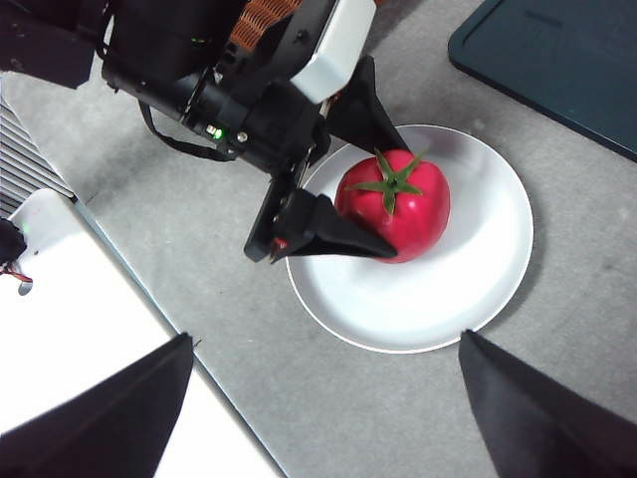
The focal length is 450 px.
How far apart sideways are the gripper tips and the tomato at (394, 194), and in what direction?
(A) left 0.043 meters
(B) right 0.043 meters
B
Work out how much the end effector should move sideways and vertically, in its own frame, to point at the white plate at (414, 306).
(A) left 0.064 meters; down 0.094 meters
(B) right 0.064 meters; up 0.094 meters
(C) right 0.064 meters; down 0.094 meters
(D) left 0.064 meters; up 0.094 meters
C
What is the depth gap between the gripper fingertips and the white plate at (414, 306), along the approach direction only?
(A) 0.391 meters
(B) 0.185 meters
B
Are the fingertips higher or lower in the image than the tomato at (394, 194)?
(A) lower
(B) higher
A
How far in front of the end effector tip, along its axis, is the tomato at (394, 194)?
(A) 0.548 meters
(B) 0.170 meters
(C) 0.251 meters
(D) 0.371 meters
B
